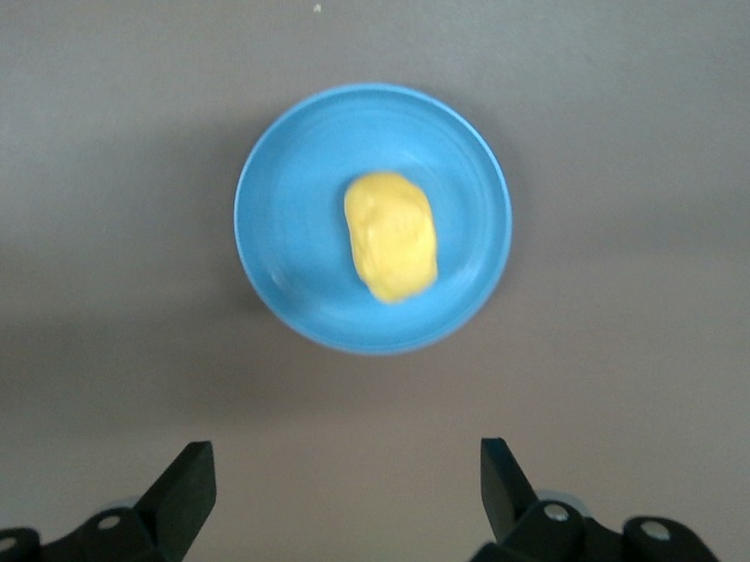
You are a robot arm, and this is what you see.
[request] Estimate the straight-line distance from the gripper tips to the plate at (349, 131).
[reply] 21.9 centimeters
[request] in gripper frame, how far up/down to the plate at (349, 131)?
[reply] up by 14.5 centimeters
